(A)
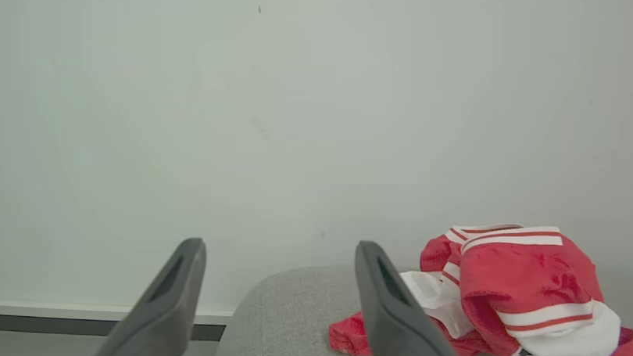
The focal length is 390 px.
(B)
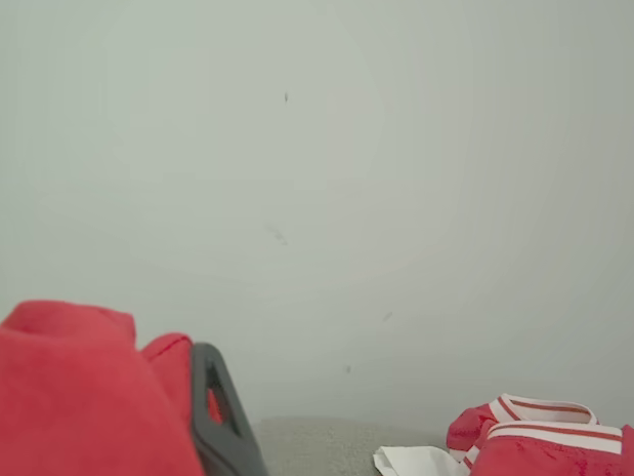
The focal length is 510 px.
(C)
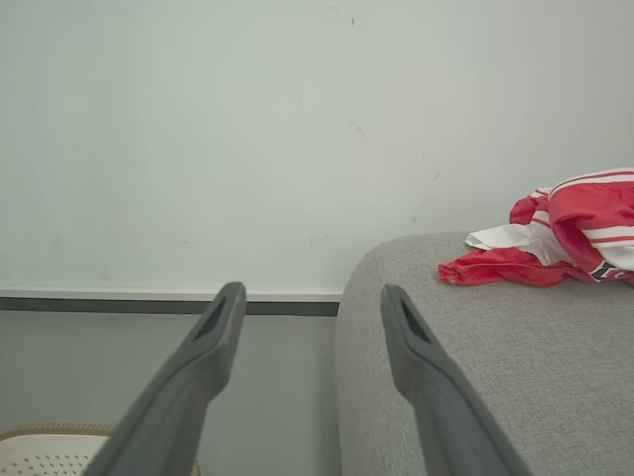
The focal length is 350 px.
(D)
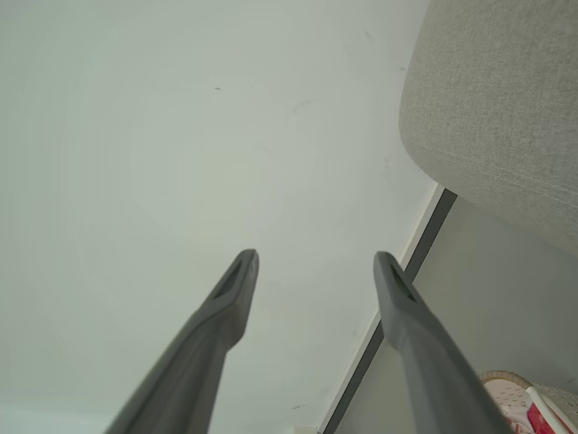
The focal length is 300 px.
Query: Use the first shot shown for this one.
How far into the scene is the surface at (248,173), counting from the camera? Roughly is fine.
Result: about 62 cm
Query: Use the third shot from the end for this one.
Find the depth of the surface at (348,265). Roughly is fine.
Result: about 67 cm
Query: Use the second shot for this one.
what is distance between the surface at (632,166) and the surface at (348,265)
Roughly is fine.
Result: about 32 cm
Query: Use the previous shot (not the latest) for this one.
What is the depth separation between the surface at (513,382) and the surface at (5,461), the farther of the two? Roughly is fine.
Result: about 15 cm
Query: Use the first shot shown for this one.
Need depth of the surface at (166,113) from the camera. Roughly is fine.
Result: about 57 cm
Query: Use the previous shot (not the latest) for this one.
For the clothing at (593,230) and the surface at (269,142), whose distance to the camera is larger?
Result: the surface at (269,142)
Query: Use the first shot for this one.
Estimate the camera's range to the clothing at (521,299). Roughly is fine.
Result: about 24 cm
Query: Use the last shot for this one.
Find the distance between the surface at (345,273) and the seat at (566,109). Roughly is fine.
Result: about 66 cm
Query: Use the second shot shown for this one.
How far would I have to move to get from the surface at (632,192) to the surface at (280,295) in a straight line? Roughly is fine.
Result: about 41 cm
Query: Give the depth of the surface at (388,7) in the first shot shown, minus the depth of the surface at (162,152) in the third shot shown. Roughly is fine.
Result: -9 cm
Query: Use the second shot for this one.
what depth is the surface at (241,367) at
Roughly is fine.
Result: about 71 cm
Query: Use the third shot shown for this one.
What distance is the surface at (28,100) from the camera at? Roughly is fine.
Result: about 62 cm
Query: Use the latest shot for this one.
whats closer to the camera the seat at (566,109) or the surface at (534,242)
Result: the seat at (566,109)
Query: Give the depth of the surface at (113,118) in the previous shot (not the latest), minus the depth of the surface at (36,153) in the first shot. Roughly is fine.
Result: 8 cm
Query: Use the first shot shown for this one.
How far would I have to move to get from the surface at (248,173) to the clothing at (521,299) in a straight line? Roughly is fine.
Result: about 46 cm
